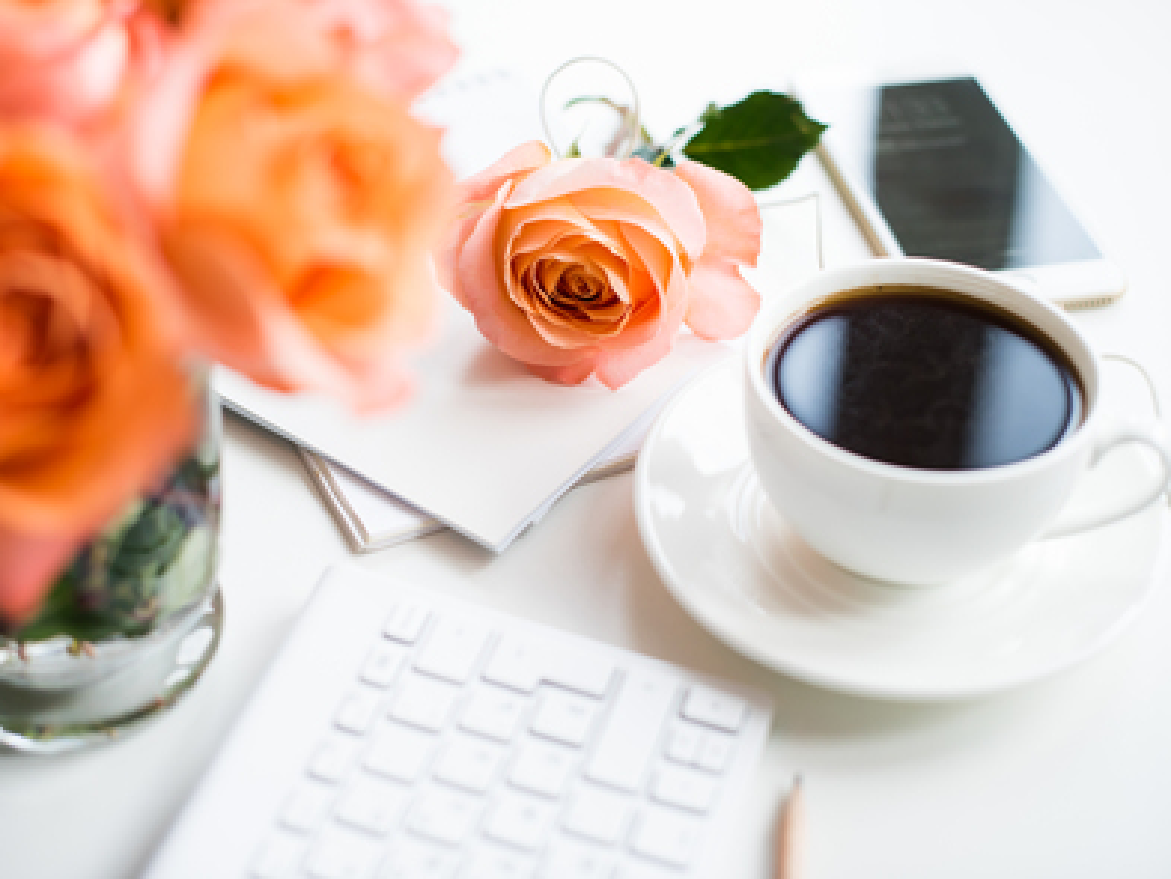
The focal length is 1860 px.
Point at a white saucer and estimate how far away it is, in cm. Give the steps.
Pixel: (862, 612)
Endpoints: (636, 516), (1118, 630)
Span in the image = √((1118 − 636)² + (630 − 516)²) = 495 px
Real span ≈ 13.8 cm
Depth = focal length × real span / span in the image = 1860 × 13.8 / 495 = 51.9 cm
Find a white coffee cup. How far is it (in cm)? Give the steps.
Pixel: (925, 496)
Endpoints: (749, 427), (1169, 481)
Span in the image = √((1169 − 749)² + (481 − 427)²) = 423 px
Real span ≈ 11.1 cm
Depth = focal length × real span / span in the image = 1860 × 11.1 / 423 = 48.8 cm
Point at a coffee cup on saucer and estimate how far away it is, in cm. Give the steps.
Pixel: (931, 418)
Endpoints: (743, 373), (1169, 472)
Span in the image = √((1169 − 743)² + (472 − 373)²) = 437 px
Real span ≈ 11.9 cm
Depth = focal length × real span / span in the image = 1860 × 11.9 / 437 = 50.6 cm
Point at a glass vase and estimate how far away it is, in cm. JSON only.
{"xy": [87, 621], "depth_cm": 45.5}
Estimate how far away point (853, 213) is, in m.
0.678
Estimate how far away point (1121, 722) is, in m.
0.506
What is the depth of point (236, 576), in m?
0.540
